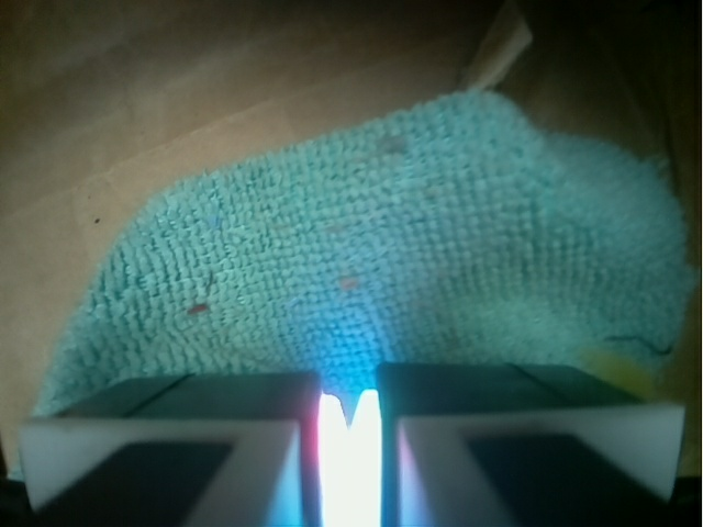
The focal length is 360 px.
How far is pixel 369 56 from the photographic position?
7.3 cm

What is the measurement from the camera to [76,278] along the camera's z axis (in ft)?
0.230

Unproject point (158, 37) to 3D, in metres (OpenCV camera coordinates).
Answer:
(-0.035, -0.046, 0.068)

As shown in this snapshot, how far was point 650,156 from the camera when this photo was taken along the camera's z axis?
0.068 meters

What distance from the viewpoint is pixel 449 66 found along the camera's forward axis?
0.073 m

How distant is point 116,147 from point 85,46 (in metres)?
0.021

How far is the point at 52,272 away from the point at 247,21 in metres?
0.065

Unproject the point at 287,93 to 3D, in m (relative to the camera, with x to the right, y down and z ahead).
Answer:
(-0.010, -0.036, 0.073)

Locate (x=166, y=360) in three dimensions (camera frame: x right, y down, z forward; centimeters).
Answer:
(-2.8, 1.5, 6.0)

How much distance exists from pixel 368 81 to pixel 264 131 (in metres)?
0.024

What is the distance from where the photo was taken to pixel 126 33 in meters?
0.066

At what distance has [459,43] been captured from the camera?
73 millimetres

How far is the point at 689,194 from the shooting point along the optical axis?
0.218 feet

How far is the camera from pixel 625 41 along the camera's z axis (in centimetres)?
6.6

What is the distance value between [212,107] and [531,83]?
6.5cm

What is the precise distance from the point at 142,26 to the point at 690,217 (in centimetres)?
11.7

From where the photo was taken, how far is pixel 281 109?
2.86 inches

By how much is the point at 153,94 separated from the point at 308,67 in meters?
0.033
